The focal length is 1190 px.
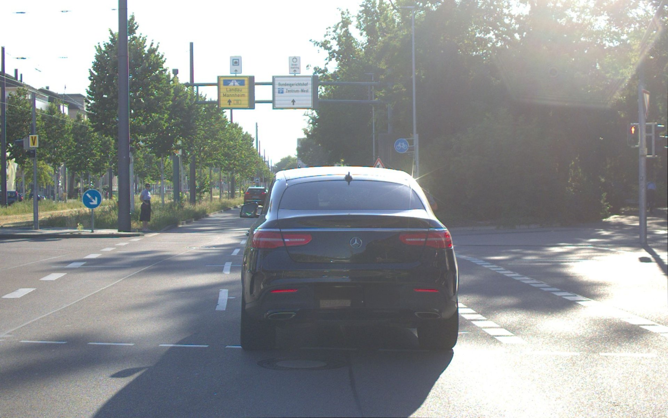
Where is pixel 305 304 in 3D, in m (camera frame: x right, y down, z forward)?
(-0.22, 0.82, 9.85)

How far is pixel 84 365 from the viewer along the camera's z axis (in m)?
10.3

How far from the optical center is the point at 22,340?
11.9m

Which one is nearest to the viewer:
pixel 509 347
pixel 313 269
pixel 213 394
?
pixel 213 394

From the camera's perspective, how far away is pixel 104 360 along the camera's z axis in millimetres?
10670

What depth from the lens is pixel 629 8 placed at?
59.9 metres

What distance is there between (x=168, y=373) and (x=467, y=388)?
2.53 meters

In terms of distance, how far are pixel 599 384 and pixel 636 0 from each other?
53.3 m

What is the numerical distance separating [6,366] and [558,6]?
165ft

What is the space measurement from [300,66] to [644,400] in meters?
53.0

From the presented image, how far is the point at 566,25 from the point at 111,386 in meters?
49.9

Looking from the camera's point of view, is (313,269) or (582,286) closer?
(313,269)

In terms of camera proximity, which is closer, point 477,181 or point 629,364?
point 629,364

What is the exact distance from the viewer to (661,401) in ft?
29.0

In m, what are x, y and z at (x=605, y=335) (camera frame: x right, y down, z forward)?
(2.88, 1.37, 12.56)

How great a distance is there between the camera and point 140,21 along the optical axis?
4588cm

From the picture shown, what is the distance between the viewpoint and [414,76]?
176ft

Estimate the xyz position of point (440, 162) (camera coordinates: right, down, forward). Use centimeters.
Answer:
(420, -163, 4595)

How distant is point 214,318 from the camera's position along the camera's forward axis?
45.7ft

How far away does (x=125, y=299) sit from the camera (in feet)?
53.6

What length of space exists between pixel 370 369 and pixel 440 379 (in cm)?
77

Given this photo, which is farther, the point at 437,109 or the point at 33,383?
the point at 437,109

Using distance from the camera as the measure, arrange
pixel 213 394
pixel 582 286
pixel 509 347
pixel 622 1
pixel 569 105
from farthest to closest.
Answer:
pixel 622 1 → pixel 569 105 → pixel 582 286 → pixel 509 347 → pixel 213 394
